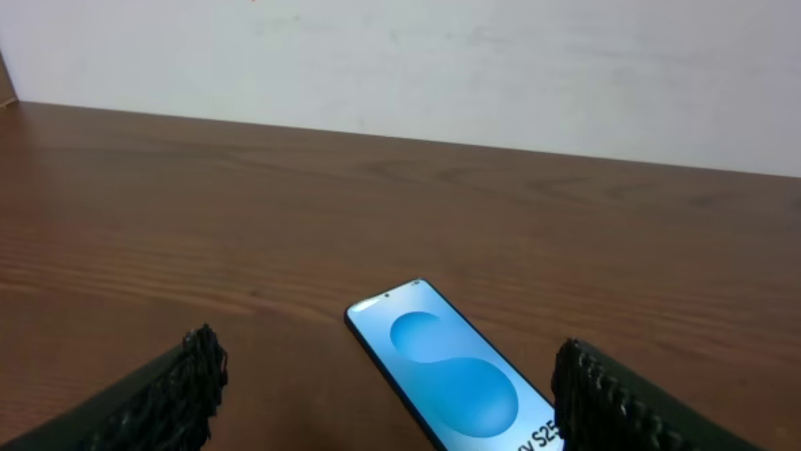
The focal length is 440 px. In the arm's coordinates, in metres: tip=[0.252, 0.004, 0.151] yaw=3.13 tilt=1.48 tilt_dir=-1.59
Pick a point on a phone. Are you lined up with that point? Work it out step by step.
Phone: at (481, 411)
Where the gripper would land if lowered straight down: below the image
Error right in the image ≈ 0.069 m
Error up in the image ≈ 0.095 m
Image right, in the arm's axes = (cos(yaw), sin(yaw)) = (cos(3.13), sin(3.13)) = (-1.000, 0.012)
Image up, in the arm's axes = (-sin(yaw), cos(yaw)) = (-0.012, -1.000)
Move = error right · image right + error up · image up = 0.069 · (-1.000, 0.012) + 0.095 · (-0.012, -1.000) = (-0.070, -0.094) m
Goal = tip + move = (0.252, 0.004) + (-0.070, -0.094) = (0.182, -0.090) m
Distance to move = √((-0.070)² + (-0.094)²) = 0.117 m
Lined up (within 0.02 m)? 0.117 ≥ 0.02, so no
